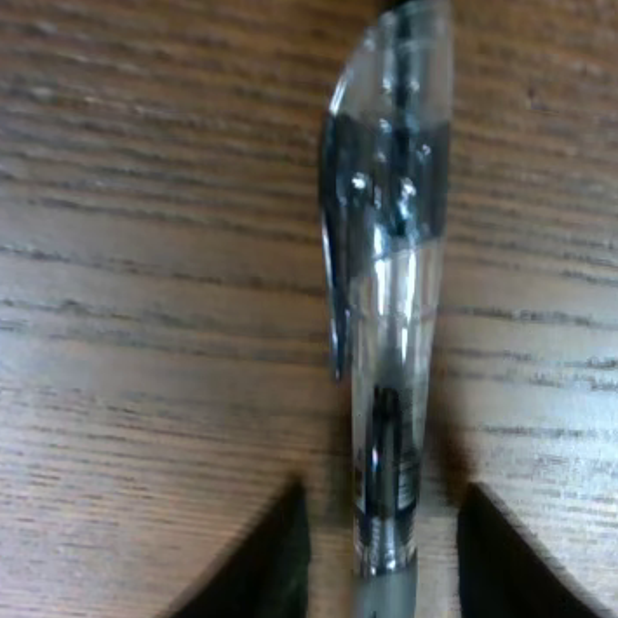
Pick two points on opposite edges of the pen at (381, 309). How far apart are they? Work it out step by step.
Actual span ≈ 1.4 cm
Opposite edges: (331, 307), (435, 313)
Span in the image = √((435 − 331)² + (313 − 307)²) = 104 px
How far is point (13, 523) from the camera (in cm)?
9.6
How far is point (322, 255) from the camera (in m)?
0.075
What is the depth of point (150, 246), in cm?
7.4
